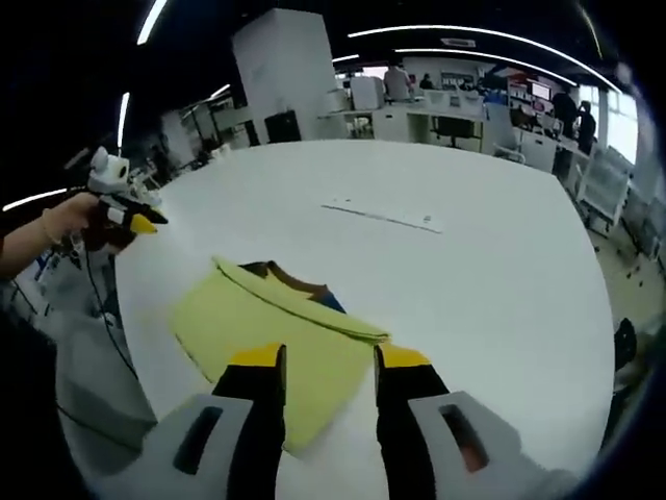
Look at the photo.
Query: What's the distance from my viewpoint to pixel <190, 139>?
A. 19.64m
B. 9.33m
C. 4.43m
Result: C.
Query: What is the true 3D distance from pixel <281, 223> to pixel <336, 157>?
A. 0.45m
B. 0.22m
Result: A.
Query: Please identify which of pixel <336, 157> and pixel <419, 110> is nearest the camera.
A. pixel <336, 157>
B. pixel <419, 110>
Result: A.
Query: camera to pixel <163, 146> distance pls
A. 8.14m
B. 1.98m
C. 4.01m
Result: C.
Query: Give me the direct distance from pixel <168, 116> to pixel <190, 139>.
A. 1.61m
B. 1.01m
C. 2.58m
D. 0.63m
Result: B.
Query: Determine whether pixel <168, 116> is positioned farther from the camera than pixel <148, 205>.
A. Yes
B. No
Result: A.
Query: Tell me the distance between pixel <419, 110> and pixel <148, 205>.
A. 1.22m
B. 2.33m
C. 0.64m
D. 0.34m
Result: B.
